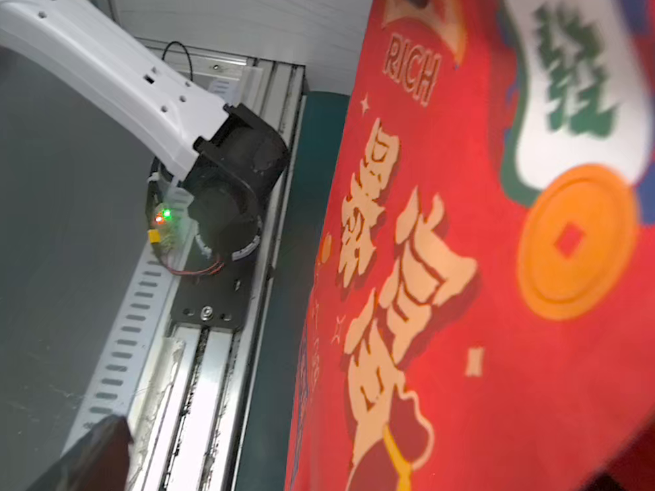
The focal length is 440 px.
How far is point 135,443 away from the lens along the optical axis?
38.1 centimetres

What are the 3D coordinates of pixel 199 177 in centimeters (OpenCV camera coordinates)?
(-10.7, -5.5, 36.9)

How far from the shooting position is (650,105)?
0.065 m

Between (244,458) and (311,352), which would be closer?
(311,352)

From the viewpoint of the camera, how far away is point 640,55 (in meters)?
0.064

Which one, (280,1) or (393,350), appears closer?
(393,350)

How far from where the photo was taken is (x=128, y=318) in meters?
0.432

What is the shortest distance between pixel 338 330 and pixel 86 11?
316 millimetres

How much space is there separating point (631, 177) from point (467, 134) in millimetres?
47

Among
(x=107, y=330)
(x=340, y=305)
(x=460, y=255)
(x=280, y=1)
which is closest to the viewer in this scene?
(x=460, y=255)

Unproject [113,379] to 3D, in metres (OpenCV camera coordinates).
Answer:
(-0.187, 0.107, 0.401)

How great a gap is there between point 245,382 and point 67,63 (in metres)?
0.290

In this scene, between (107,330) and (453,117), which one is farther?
(107,330)

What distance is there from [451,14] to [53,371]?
0.421 meters

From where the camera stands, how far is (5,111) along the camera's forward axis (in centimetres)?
54.2

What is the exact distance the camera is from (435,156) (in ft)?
0.407

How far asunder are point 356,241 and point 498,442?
3.84 inches

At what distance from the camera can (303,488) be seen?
0.575 ft

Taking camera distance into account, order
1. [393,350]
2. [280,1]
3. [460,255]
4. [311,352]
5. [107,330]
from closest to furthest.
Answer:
[460,255] < [393,350] < [311,352] < [107,330] < [280,1]

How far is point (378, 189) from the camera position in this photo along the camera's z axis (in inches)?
6.24

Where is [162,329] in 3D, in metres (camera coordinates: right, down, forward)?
(-0.156, 0.071, 0.430)

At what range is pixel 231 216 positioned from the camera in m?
0.384

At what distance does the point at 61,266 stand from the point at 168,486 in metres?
0.224
